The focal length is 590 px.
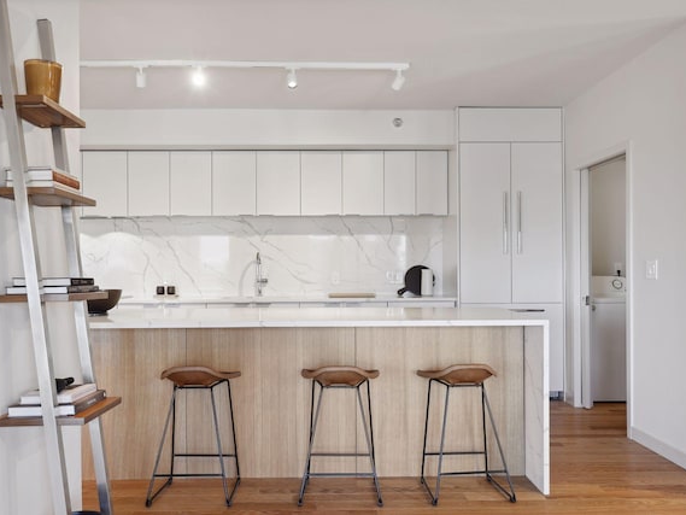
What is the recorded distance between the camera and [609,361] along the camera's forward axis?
196 inches

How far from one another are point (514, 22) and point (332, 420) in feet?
7.95

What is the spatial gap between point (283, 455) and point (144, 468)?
2.56 ft

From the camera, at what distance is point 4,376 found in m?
2.02

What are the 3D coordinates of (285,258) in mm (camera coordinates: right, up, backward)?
(-560, -12, -5681)

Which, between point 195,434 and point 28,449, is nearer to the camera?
point 28,449

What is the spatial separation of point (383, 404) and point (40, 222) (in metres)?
1.95

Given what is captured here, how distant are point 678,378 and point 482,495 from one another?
4.50ft

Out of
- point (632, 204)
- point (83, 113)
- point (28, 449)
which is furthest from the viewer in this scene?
point (83, 113)

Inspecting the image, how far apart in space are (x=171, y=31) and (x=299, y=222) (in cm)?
259

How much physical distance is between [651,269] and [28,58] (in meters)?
3.52

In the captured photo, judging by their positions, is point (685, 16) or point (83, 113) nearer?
point (685, 16)

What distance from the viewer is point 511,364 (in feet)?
10.8

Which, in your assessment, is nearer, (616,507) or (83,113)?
(616,507)

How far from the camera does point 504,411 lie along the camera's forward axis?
3.28m

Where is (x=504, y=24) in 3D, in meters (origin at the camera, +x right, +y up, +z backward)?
(0.90, 1.30, -3.30)

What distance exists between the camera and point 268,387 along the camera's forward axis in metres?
3.25

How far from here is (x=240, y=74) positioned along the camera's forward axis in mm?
4062

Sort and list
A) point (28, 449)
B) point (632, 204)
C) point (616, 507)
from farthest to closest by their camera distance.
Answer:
point (632, 204) > point (616, 507) > point (28, 449)

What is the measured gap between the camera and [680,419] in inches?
133

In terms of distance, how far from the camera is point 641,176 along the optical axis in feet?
12.4

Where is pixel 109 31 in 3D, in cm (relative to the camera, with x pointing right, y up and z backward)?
(-132, 127, -330)

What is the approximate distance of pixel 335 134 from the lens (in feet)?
16.7
